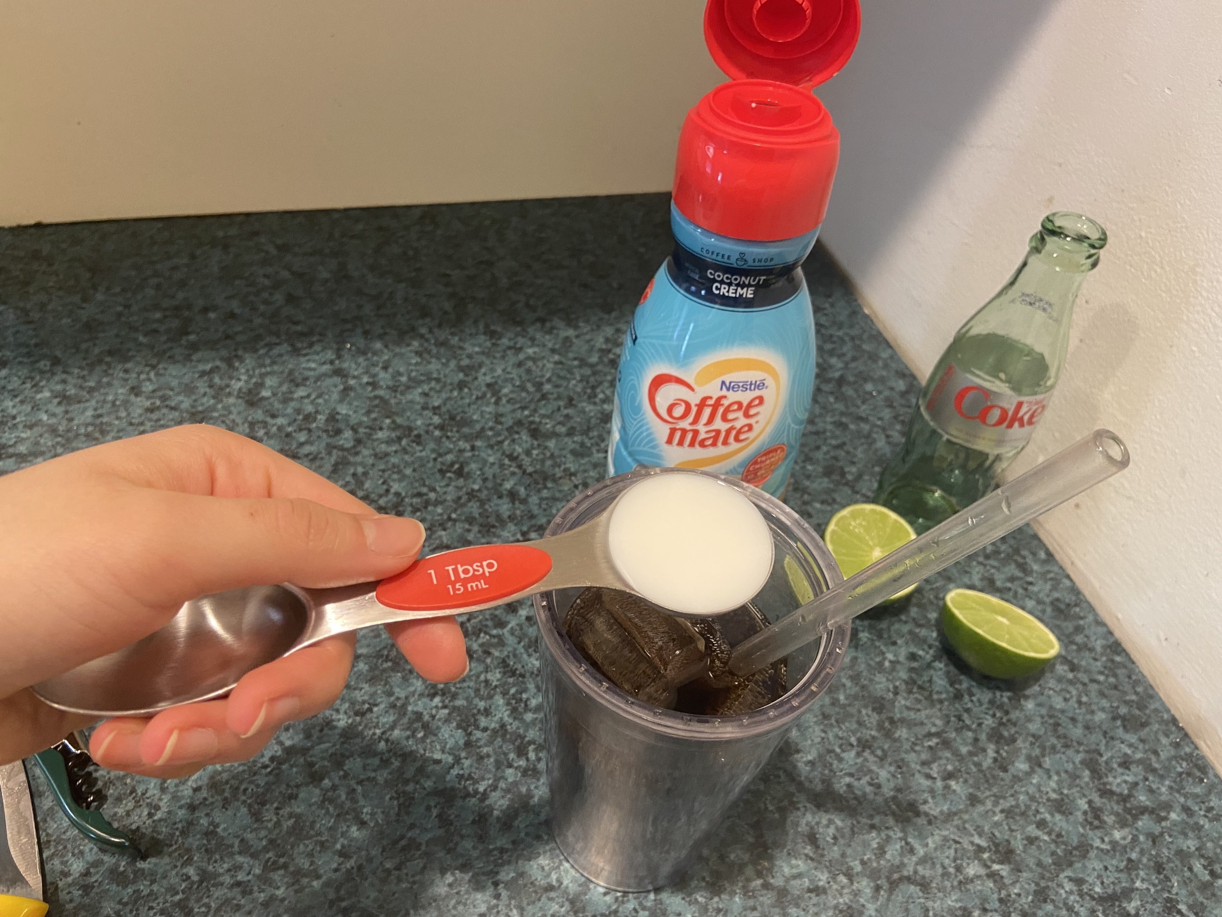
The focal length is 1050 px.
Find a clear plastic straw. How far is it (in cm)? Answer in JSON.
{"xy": [939, 548], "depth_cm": 26.2}
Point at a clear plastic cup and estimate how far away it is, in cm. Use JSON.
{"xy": [655, 751], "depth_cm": 27.4}
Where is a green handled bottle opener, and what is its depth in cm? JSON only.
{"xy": [81, 795], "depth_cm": 31.7}
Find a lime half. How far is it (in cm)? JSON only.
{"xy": [996, 635], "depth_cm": 37.5}
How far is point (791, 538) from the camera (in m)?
0.305
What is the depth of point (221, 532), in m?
0.252
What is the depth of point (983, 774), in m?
0.362
